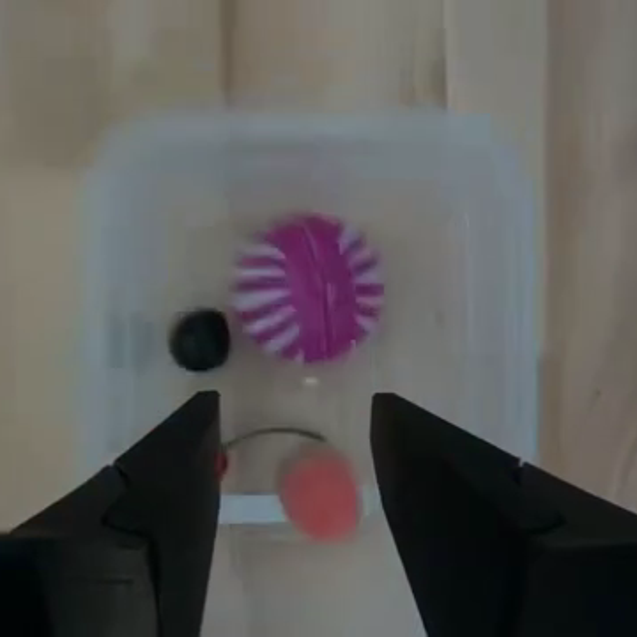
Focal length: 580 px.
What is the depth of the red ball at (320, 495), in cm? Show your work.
Actual span ≈ 3.6 cm
Endpoints: (306, 451), (335, 540)
Span in pixels = √((335 - 306)² + (540 - 451)²) = 94 px
Depth = focal length · actual span / span in pixels = 580 · 3.6 / 94 = 22.2 cm
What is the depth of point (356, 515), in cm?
22.4
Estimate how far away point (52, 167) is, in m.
0.235
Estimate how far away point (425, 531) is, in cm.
8.1
